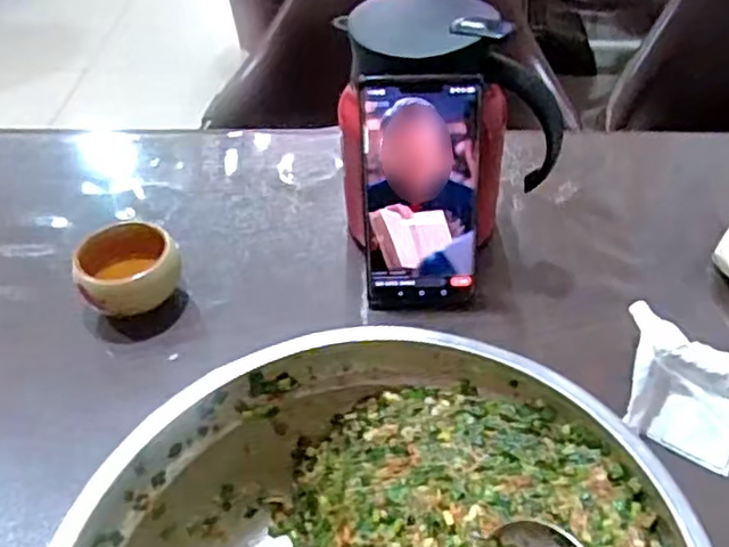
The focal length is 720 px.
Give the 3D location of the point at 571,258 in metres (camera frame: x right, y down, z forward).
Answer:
(0.155, -0.012, 0.532)

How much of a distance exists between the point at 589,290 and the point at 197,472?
306mm

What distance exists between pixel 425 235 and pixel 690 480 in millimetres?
219

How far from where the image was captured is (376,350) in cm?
38.3

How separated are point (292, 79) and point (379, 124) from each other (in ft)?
1.788

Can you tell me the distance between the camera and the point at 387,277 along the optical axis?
1.627ft

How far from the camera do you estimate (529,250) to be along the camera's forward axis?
0.539m

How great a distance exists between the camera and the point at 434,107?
17.15 inches

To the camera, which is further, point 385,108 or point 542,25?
point 542,25

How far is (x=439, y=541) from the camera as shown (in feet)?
1.069

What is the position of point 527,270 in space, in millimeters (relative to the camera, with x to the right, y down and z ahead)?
(122, -2, 534)

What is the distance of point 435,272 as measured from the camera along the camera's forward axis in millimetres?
489

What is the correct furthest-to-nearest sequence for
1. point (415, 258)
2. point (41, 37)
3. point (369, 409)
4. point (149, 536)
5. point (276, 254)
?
1. point (41, 37)
2. point (276, 254)
3. point (415, 258)
4. point (369, 409)
5. point (149, 536)

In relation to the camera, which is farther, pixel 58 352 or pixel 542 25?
pixel 542 25

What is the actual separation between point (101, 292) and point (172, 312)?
52 mm

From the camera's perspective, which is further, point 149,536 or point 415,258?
point 415,258

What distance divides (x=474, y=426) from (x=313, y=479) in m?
0.092

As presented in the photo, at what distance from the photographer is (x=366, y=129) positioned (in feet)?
1.454

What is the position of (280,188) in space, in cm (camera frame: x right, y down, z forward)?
(-6.8, -7.0, 59.6)

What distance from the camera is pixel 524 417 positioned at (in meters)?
0.364

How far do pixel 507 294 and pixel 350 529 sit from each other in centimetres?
23.4

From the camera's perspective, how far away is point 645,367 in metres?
0.413

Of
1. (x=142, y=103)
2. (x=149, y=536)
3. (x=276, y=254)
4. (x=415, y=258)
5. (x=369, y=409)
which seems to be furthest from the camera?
(x=142, y=103)
